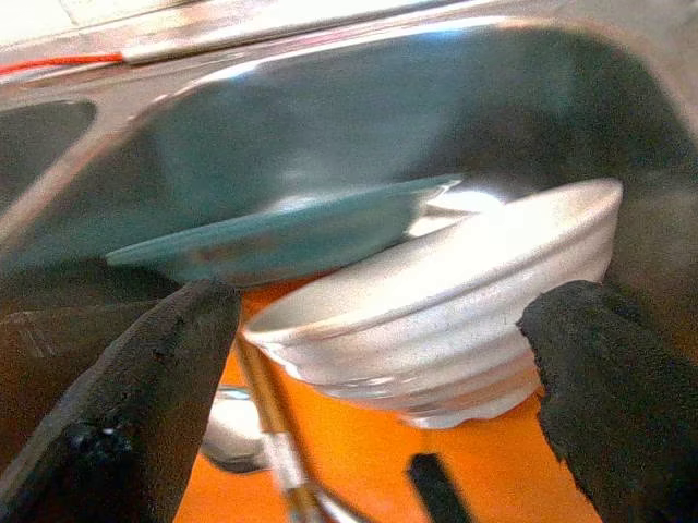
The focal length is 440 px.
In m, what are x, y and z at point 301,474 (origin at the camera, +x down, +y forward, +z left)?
(0.106, 0.213, 0.023)

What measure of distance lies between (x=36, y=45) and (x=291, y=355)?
0.538 meters

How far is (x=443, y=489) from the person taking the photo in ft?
0.639

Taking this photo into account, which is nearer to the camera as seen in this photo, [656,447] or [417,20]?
[656,447]

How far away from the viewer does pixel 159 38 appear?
0.416 meters

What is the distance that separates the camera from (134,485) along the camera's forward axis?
2.41 inches

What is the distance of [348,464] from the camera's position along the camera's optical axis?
21.2 cm

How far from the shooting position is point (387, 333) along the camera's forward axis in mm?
125

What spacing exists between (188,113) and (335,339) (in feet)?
0.960

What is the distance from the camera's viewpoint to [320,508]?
0.659 feet

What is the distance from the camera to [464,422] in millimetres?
211

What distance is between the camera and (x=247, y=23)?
1.250 feet

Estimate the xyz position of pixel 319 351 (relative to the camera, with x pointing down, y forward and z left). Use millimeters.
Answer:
(29, 135, 9)

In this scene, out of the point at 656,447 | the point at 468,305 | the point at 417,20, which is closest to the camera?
the point at 656,447

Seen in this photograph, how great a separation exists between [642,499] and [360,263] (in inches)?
8.11

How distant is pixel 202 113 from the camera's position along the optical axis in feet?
1.168

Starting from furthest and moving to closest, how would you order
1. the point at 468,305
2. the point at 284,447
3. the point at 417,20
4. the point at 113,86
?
the point at 113,86 → the point at 417,20 → the point at 284,447 → the point at 468,305

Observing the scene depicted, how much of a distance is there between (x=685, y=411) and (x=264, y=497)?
0.196 metres

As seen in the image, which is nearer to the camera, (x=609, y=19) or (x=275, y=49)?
(x=609, y=19)

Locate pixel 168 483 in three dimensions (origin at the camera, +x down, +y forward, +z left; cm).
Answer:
(3.6, 6.9, 2.9)

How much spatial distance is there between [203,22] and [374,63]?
19.0cm

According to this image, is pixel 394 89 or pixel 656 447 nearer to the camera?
pixel 656 447

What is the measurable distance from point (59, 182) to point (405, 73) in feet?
0.824
